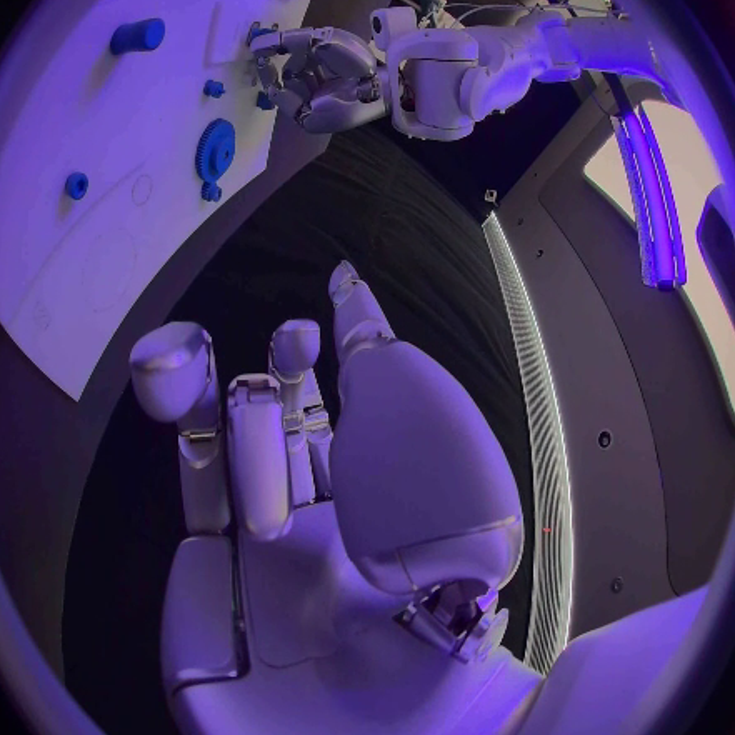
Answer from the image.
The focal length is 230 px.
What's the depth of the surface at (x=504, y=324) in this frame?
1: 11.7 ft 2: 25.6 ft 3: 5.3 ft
3
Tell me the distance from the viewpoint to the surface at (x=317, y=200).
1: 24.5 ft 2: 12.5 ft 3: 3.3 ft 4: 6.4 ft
3
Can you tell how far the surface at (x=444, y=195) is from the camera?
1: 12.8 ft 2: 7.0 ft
2
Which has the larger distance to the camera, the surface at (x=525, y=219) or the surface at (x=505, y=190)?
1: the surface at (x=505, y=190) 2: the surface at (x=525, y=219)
1
